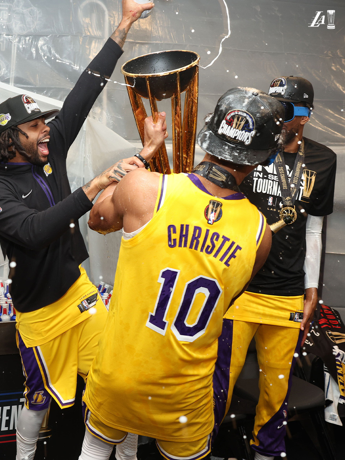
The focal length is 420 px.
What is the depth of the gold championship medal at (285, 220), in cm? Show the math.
Opposite edges: (269, 226), (295, 210)
True size: about 14.9 cm
Size in pixels = sqrt((295 - 269)^2 + (226 - 210)^2) = 31 px
Distance from the camera = focal length * true size / size in pixels = 420 * 14.9 / 31 = 201.9 cm
